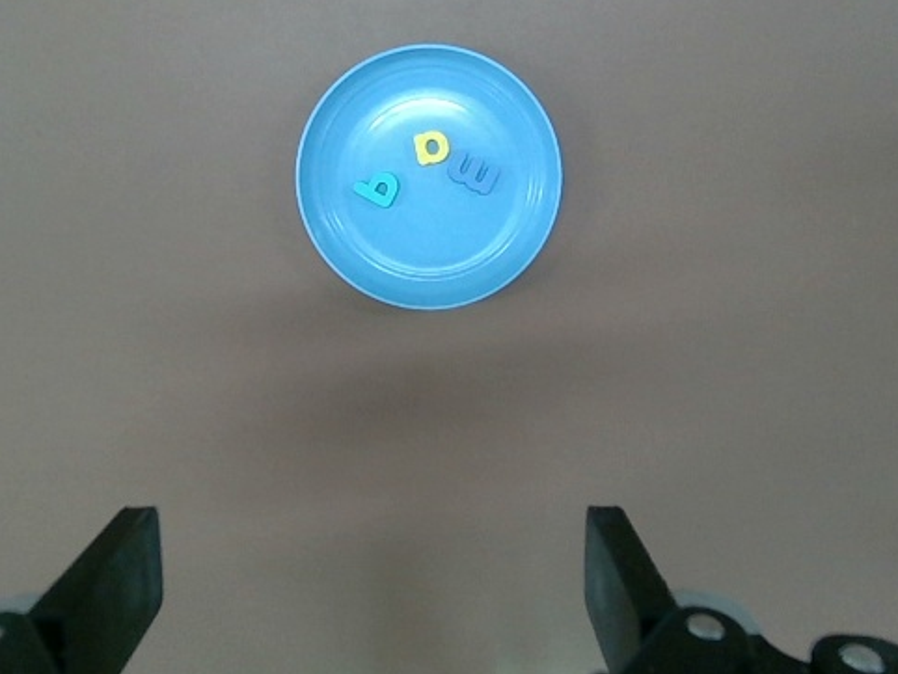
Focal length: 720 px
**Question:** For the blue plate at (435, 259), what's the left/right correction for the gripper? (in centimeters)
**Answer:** Approximately 2.0 centimeters to the right.

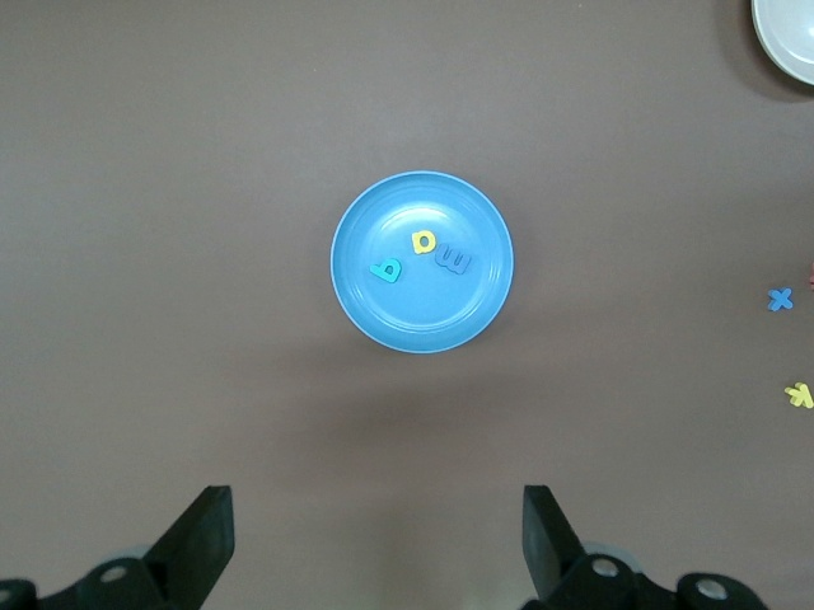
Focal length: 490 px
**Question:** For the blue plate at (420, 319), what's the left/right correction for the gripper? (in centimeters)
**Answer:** Approximately 2.0 centimeters to the right.

